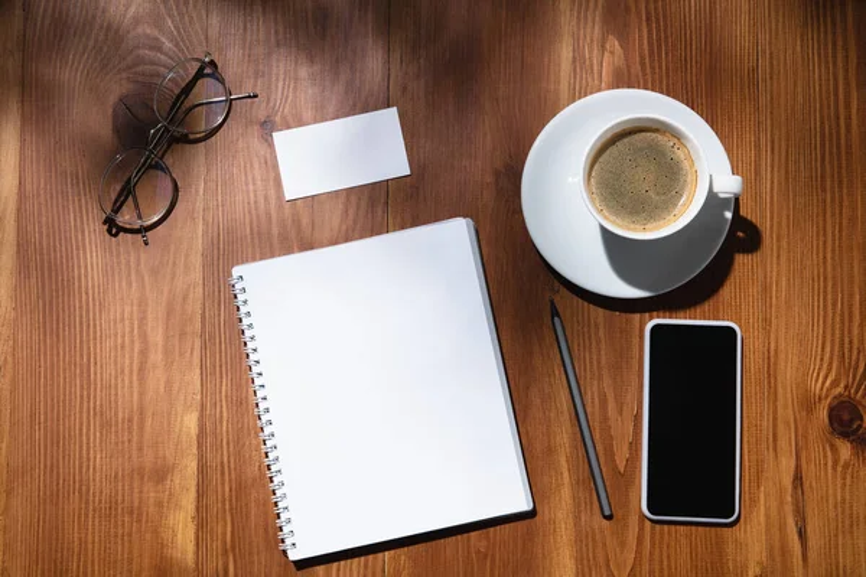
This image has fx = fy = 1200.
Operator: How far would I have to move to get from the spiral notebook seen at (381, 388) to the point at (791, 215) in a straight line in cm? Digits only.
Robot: 32.8
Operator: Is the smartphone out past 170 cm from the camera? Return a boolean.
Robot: False
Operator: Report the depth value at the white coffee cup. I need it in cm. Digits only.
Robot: 82.2
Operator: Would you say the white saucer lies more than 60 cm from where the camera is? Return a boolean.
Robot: True
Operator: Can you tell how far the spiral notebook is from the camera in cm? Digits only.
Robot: 89.0
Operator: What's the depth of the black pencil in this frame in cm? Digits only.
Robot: 87.6
